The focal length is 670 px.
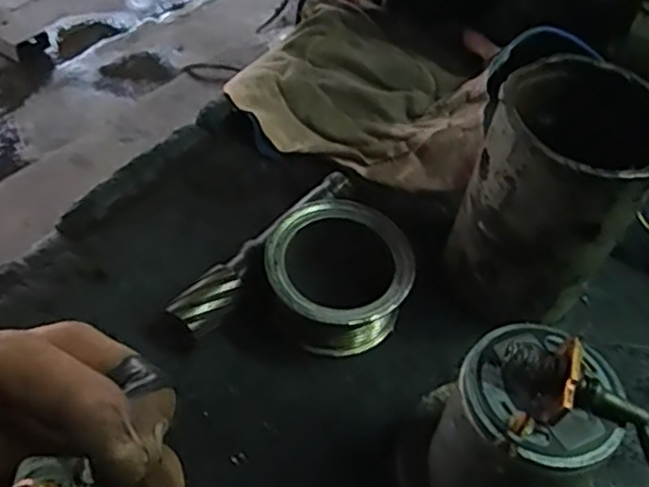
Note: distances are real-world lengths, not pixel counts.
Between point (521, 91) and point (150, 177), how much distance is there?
0.185 m

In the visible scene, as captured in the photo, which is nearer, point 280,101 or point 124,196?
point 124,196

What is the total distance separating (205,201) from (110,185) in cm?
4.6

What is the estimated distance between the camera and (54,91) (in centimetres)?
227.7

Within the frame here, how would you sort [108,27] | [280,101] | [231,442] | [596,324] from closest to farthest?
1. [231,442]
2. [596,324]
3. [280,101]
4. [108,27]

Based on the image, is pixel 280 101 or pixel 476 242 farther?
pixel 280 101

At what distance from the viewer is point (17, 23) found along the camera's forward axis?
245.3cm

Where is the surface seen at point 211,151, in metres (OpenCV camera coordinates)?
(-0.062, -0.050, 0.368)

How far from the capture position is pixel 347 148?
37.0 centimetres

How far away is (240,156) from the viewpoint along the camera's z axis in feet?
1.196

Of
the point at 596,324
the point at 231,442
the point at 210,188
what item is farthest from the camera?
the point at 210,188

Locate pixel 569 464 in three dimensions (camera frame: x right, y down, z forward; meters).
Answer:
(0.070, 0.063, 0.188)

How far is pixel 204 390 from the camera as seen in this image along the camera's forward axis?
0.285 m

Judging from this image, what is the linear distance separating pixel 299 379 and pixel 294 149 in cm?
13.4

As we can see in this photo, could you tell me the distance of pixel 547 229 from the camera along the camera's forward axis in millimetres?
256

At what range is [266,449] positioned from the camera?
0.270 meters

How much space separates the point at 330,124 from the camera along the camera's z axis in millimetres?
381

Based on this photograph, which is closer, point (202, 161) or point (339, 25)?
point (202, 161)

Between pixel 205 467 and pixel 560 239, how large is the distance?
16.5 centimetres

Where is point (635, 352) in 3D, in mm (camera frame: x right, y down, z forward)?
(146, 51, 310)

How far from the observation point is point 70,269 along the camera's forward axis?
30.1 cm

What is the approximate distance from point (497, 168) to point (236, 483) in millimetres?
158

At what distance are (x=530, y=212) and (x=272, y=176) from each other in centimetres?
15.2
